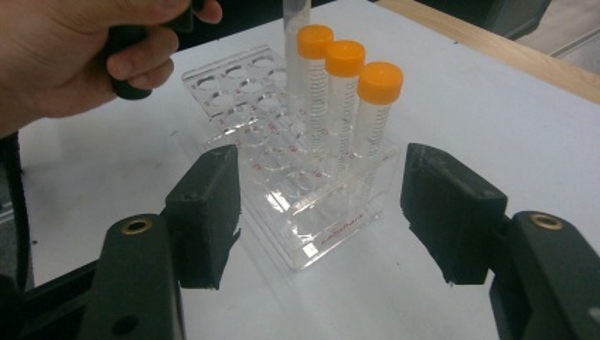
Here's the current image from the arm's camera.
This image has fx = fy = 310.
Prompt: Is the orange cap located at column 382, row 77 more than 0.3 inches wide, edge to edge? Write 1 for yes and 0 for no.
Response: 1

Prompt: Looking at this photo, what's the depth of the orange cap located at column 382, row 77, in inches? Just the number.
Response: 5.6

